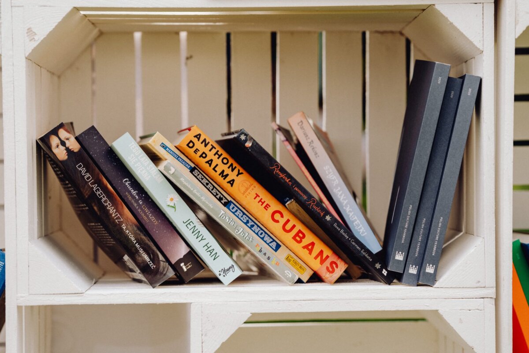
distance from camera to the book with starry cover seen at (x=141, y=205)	65.8 cm
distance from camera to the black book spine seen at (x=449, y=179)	65.7 cm
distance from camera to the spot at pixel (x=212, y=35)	82.9 cm
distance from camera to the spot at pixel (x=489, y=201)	65.2 cm
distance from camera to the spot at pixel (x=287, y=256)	67.4 cm
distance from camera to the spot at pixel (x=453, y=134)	65.8 cm
